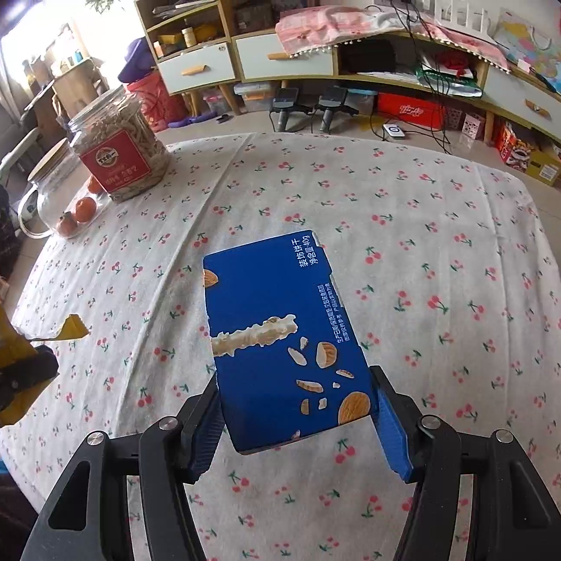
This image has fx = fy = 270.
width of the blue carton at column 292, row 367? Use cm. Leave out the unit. 5.8
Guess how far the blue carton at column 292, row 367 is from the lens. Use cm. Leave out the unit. 10.2
